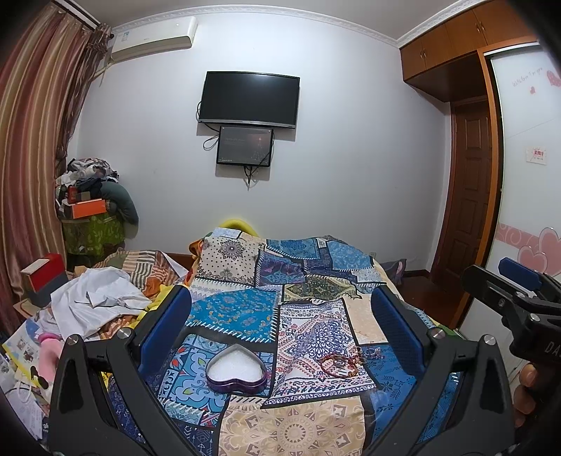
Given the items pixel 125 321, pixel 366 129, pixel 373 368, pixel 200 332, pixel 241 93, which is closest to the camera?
pixel 373 368

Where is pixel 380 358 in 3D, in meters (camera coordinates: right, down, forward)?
(0.176, 0.234, 0.299)

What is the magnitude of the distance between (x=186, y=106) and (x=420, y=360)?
1.817 meters

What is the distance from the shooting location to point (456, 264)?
1536mm

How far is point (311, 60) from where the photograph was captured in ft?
4.536

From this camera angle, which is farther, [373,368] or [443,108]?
[443,108]

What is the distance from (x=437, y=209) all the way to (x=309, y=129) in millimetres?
1611

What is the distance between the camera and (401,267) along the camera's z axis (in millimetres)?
1612

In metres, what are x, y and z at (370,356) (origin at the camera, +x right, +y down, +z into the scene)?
(0.158, 0.231, 0.306)

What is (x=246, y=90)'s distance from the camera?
1343 millimetres

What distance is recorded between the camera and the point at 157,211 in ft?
5.039

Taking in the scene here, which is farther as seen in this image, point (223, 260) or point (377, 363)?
point (223, 260)

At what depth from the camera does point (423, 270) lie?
6.698 ft

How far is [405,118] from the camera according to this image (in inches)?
62.76

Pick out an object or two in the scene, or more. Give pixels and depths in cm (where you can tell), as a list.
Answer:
- TV (249,98): 136.3 cm
- patchwork bedspread (298,302): 53.9 cm
- stacked green bin (93,232)
- wooden door (466,196)
- red box (44,275)
- purple heart-shaped jewelry box (236,372): 28.6 cm

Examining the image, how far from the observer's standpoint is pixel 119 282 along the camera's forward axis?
0.737 m

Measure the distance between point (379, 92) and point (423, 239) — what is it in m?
1.541

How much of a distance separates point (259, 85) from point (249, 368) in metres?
1.656
